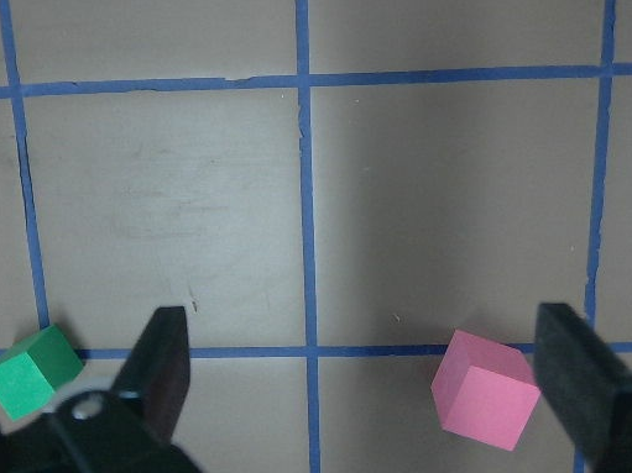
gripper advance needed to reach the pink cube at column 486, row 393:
26 cm
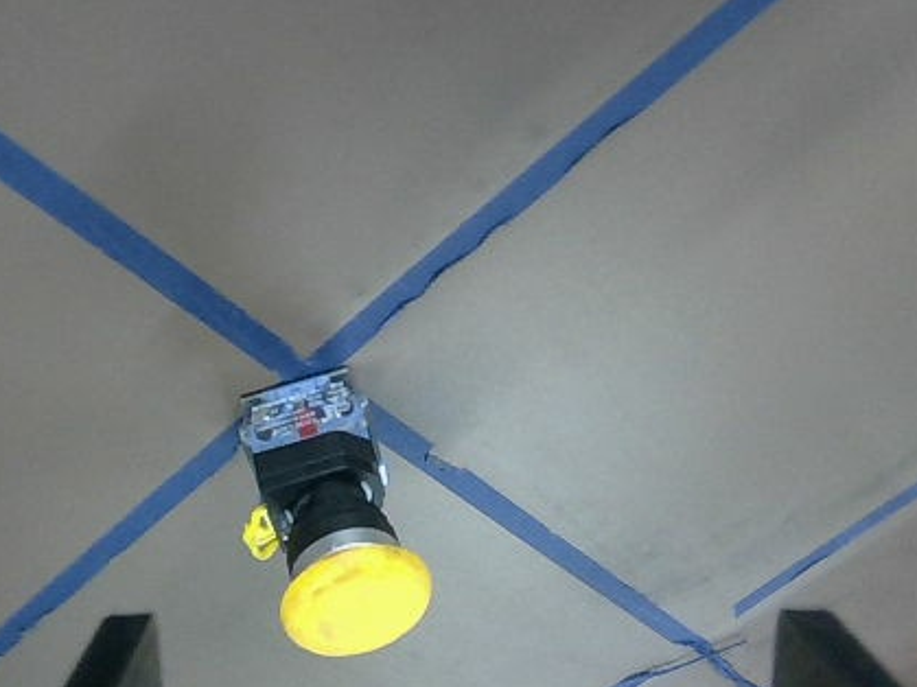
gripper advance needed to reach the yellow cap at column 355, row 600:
7 cm
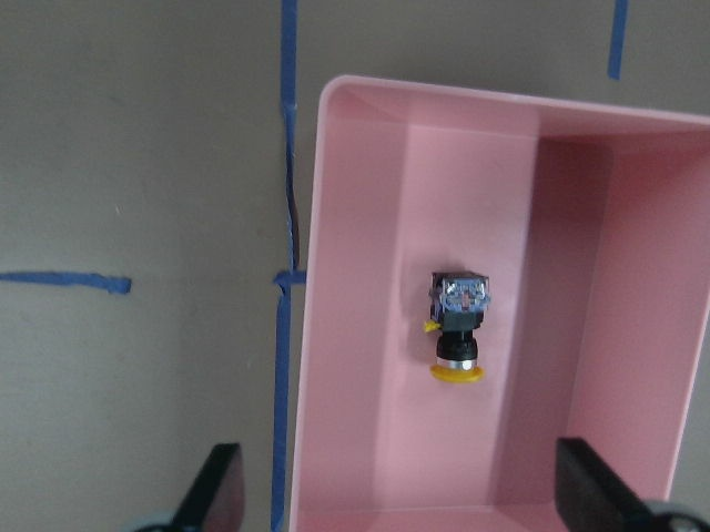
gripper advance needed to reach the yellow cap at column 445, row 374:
20 cm
